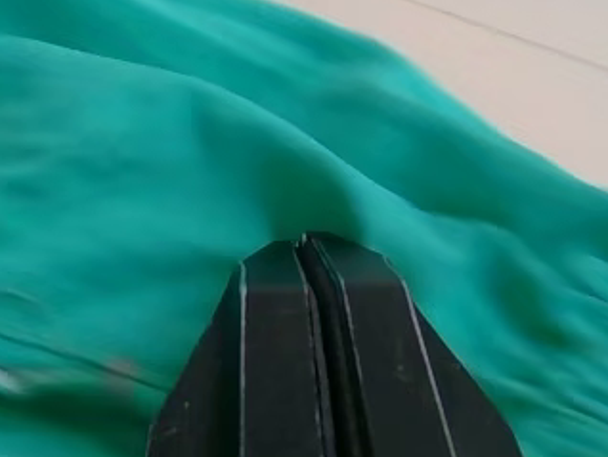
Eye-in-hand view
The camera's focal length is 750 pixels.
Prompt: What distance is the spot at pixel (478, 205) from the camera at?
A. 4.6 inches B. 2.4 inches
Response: A

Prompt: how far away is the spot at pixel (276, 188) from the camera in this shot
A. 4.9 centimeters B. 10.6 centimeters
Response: B

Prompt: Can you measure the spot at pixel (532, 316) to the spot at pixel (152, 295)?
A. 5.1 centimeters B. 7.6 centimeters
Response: A

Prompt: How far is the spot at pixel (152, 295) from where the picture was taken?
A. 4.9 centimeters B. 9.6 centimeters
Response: B

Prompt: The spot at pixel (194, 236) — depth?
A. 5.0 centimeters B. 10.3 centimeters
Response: B

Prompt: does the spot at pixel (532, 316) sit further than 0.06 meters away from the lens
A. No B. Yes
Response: B

